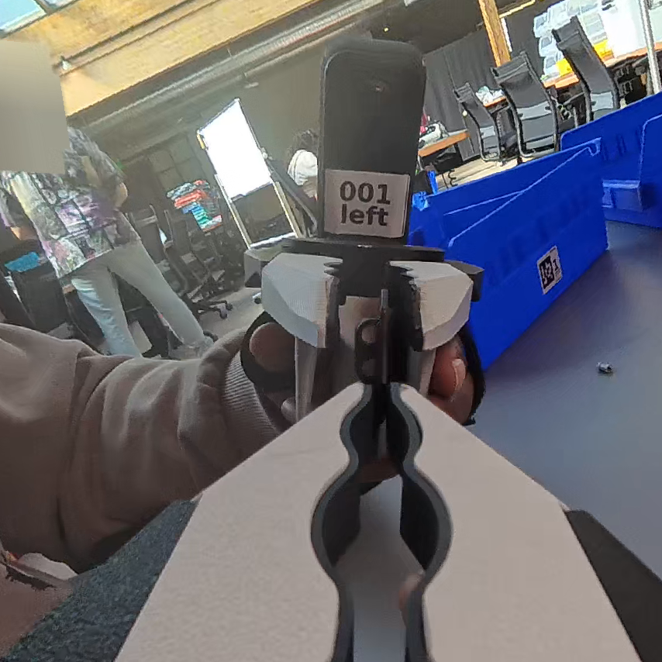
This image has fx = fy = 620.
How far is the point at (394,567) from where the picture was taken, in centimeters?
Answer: 28.8
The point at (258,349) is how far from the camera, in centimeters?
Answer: 29.8
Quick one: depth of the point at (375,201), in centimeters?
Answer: 30.7
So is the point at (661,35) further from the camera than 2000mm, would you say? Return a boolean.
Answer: True
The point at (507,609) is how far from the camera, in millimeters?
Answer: 71
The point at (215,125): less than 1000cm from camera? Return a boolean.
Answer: True
